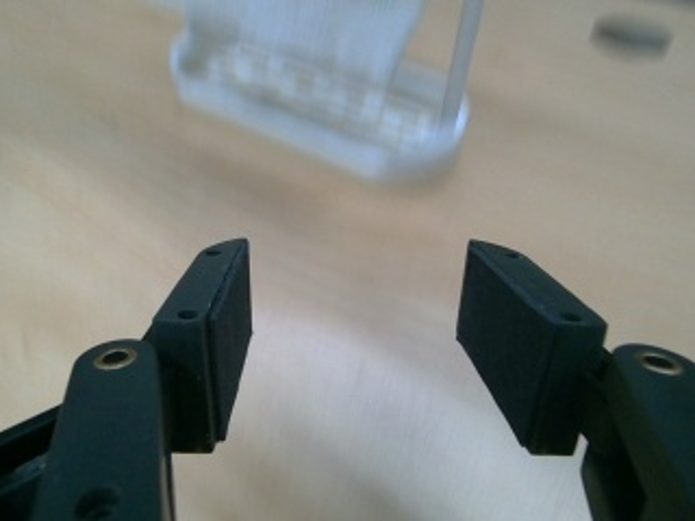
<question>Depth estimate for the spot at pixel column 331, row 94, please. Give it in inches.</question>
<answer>Maybe 10.2 in.</answer>
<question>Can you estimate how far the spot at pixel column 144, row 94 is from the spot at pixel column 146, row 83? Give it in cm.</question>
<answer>About 1.3 cm.</answer>
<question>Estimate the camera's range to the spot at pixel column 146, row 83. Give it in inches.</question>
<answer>Approximately 11.3 in.</answer>
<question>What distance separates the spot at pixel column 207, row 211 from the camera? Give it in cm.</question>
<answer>It's 21.7 cm away.</answer>
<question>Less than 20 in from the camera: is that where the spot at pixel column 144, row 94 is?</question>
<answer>Yes</answer>
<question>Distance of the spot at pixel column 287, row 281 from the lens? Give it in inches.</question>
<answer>It's 7.6 in away.</answer>
